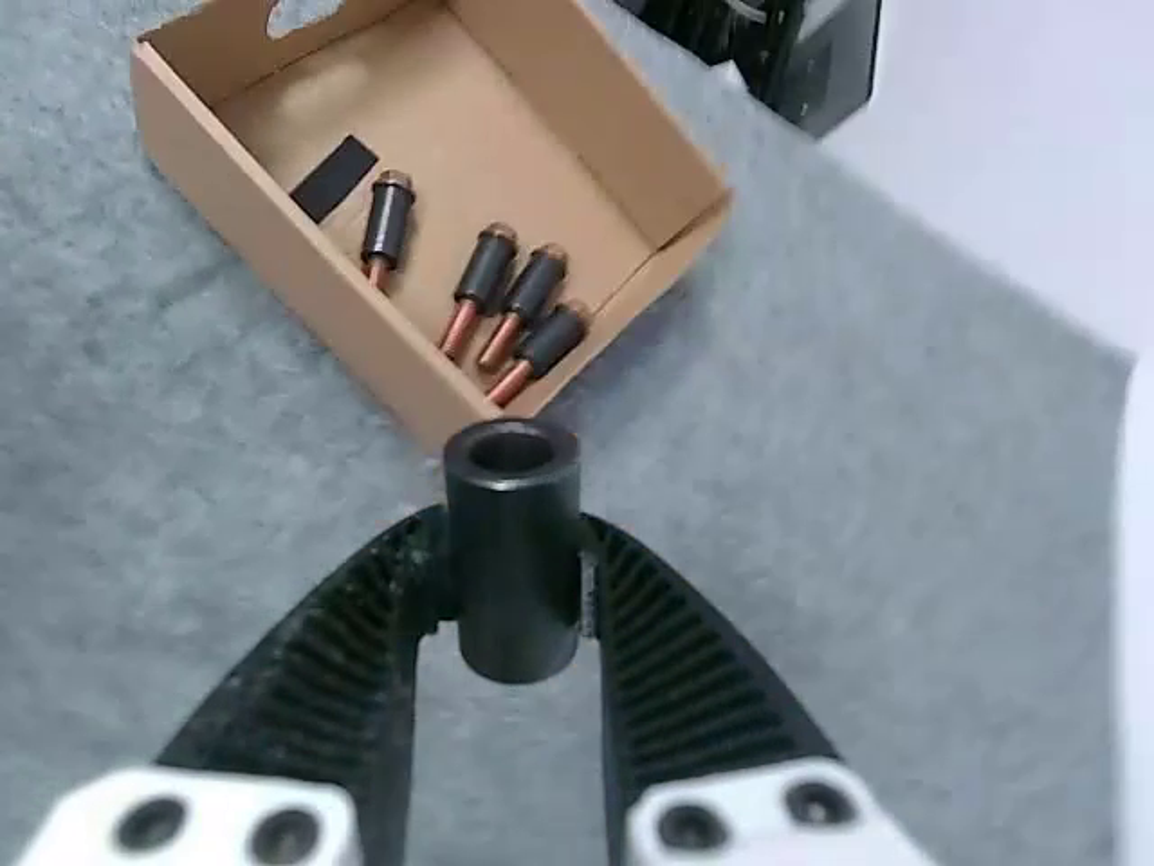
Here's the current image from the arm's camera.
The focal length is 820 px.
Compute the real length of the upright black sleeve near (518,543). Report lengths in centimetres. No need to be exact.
I make the upright black sleeve near (518,543) about 4 centimetres.
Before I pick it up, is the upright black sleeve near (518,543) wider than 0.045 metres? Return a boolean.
false
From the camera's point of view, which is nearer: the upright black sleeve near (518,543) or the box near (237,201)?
The upright black sleeve is closer.
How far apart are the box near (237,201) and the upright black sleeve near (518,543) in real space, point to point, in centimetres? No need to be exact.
About 25 centimetres.
